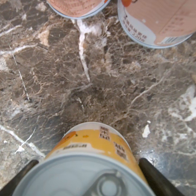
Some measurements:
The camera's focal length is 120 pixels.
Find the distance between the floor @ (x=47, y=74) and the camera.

It's roughly 4.6 inches from the lens.

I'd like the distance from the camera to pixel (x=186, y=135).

4.4 inches or so.

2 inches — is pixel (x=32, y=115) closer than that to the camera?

No

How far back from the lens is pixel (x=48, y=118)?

The camera is 4.6 inches from pixel (x=48, y=118).

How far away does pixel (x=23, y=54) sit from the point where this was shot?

Maybe 4.6 inches.

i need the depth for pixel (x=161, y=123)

Pixel (x=161, y=123) sits about 4.4 inches away.

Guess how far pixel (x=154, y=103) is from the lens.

Around 4.4 inches.

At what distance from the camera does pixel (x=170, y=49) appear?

Approximately 4.4 inches.

